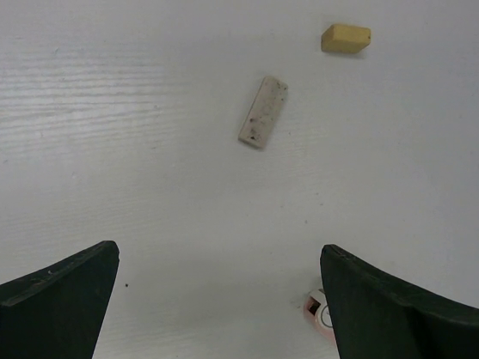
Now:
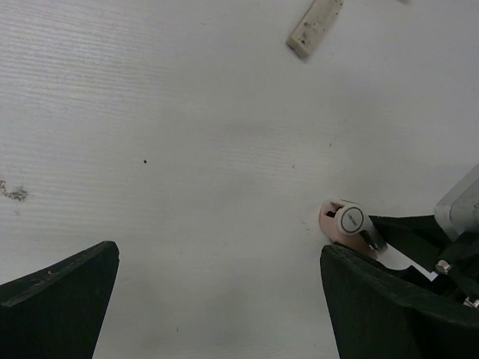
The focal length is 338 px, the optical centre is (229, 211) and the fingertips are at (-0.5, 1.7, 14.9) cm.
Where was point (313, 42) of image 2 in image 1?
[264, 134]
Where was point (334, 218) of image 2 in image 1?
[315, 315]
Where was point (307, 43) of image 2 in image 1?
[257, 137]
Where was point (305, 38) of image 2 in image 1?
[254, 133]
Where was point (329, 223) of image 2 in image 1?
[312, 318]
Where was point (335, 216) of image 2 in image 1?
[316, 313]
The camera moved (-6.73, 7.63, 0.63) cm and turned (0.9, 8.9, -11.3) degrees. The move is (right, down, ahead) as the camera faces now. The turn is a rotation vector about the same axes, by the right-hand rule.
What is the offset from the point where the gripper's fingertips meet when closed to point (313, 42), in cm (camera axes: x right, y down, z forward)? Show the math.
Same point in image 1: (264, 134)
Lens distortion: small
Corrected for the turn = (264, 134) rotated by (-0.9, -8.9, 11.3) degrees = (225, 143)
Disparity in y = 143 - 42 = 101 px
Pixels from centre = 143 - 211 = -68 px
Depth = (focal length * move down - pixels from centre * move ahead) / disparity = (338 * 7.63 - (-68) * 0.63) / 101 = (2578.94 - (-42.84)) / 101 = 2621.78 / 101 = 26.0 cm
Right of the camera ≈ 6.5 cm
Down from the camera ≈ -13.2 cm
From the fingertips = (right, down, depth) - fingertips = (6.5, -13.2, 26.0) - (-0.5, 1.7, 14.9) = (7.0, -14.9, 11.1) cm
Would closing now pinch that exact spot? no
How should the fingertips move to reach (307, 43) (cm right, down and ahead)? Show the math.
Same point in image 1: (257, 137)
Lens distortion: small
Corrected for the turn = (257, 137) rotated by (-0.9, -8.9, 11.3) degrees = (218, 145)
Disparity in y = 145 - 43 = 102 px
Pixels from centre = 145 - 211 = -66 px
Depth = (focal length * move down - pixels from centre * move ahead) / disparity = (338 * 7.63 - (-66) * 0.63) / 102 = (2578.94 - (-41.58)) / 102 = 2620.52 / 102 = 25.7 cm
Right of the camera = (x - centre x) * depth / focal length = (307 - 229) * 25.7 / 338 = 5.9 cm
Down from the camera = (y - centre y) * depth / focal length = (43 - 211) * 25.7 / 338 = -12.8 cm
From the fingertips = (right, down, depth) - fingertips = (5.9, -12.8, 25.7) - (-0.5, 1.7, 14.9) = (6.4, -14.5, 10.8) cm
Would closing now pinch that exact spot? no
